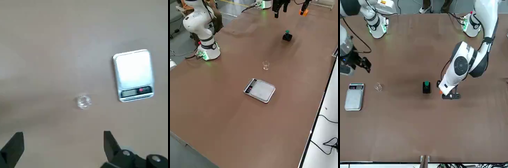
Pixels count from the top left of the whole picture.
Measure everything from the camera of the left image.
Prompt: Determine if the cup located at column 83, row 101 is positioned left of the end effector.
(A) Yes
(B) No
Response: (B) No

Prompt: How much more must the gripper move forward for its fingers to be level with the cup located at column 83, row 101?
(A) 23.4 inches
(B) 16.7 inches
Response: (B) 16.7 inches

